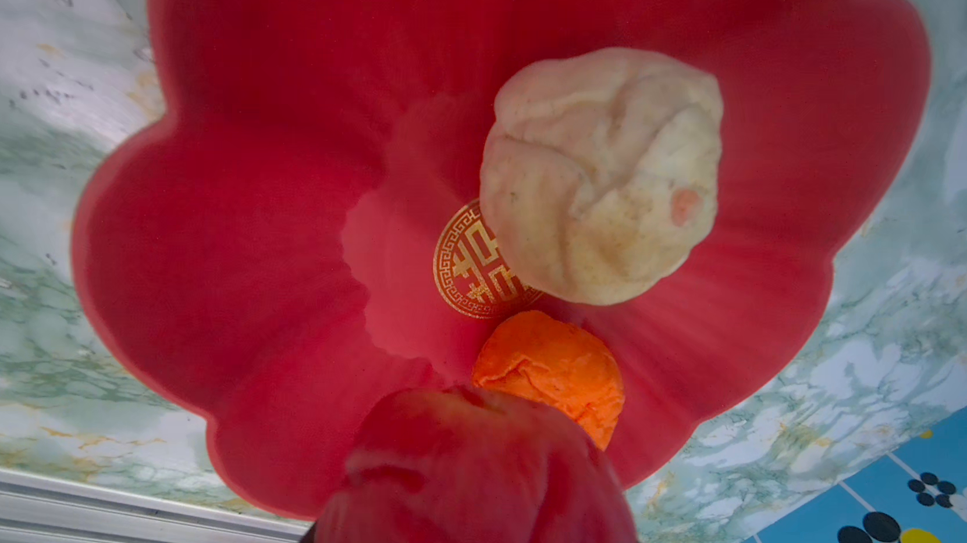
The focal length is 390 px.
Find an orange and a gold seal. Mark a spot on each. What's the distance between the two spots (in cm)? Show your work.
Orange: at (546, 362), depth ≈ 15.7 cm
Gold seal: at (480, 287), depth ≈ 17.7 cm
Difference in the image plane ≈ 3.8 cm
Depth difference = 17.7 - 15.7 = 2.0 cm
Distance = √(difference in the image plane² + depth difference²) = √(3.8² + 2.0²) = 4.3 cm
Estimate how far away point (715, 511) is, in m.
0.389
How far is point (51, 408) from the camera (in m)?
0.167
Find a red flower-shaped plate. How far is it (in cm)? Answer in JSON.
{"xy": [262, 222], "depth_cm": 12.2}
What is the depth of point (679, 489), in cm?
34.2
